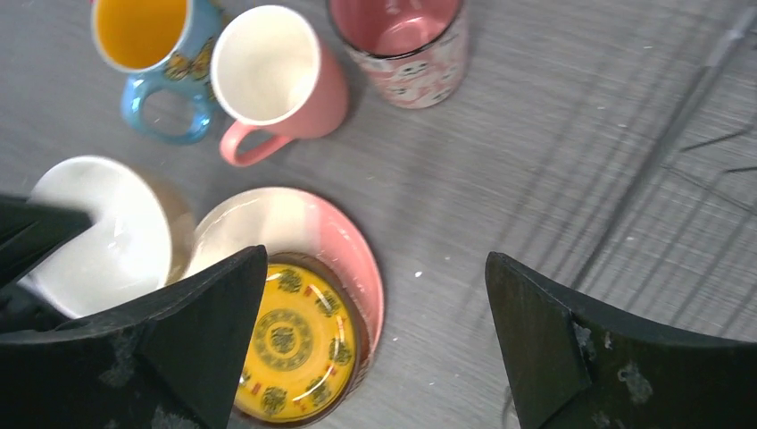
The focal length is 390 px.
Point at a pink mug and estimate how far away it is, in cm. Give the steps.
Location: (277, 76)
Opposite edges: (218, 100), (332, 54)
Apparent span = sqrt((332 - 218)**2 + (100 - 54)**2) = 123 px
Actual span ~ 8.6 cm
Depth = focal length * actual span / apparent span = 390 * 8.6 / 123 = 27.3 cm
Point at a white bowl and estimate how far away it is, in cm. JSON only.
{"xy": [124, 258], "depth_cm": 29.0}
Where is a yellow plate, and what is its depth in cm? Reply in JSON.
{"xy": [298, 370], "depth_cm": 34.2}
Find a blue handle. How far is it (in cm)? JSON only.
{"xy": [140, 87], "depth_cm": 28.5}
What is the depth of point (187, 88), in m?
0.304
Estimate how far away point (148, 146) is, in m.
0.404
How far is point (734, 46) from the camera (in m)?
0.291
